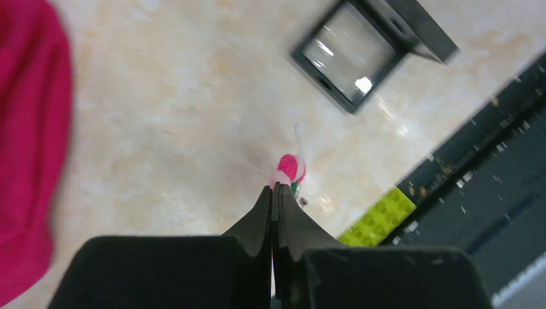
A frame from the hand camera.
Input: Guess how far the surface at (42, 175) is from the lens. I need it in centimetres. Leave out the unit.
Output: 20.2
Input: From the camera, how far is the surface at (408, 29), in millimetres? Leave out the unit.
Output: 151
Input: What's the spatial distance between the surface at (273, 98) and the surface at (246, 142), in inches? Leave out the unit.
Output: 1.6
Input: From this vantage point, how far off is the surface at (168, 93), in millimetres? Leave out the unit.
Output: 217
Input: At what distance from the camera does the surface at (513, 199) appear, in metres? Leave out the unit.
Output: 0.253
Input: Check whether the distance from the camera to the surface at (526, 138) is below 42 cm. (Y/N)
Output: Y
